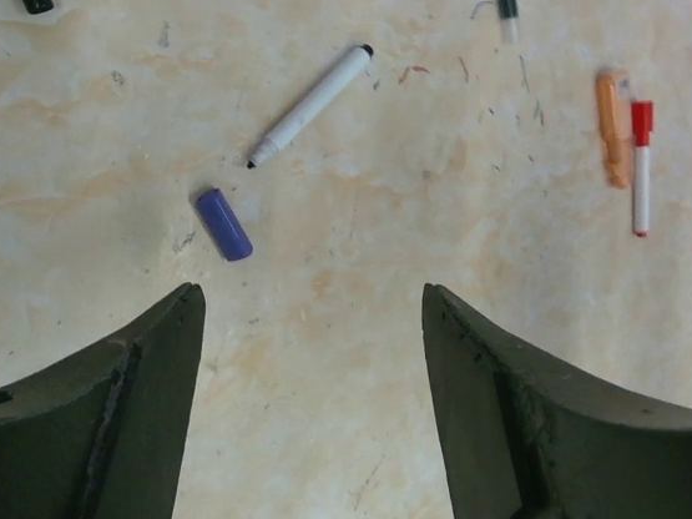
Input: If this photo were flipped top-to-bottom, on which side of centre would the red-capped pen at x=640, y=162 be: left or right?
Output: right
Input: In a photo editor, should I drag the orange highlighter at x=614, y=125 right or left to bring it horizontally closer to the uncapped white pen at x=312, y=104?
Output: left
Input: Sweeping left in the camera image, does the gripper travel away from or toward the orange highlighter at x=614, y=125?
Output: away from
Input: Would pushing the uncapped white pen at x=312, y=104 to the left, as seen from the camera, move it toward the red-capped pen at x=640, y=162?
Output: no
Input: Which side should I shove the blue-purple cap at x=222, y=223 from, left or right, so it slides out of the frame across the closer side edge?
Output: right
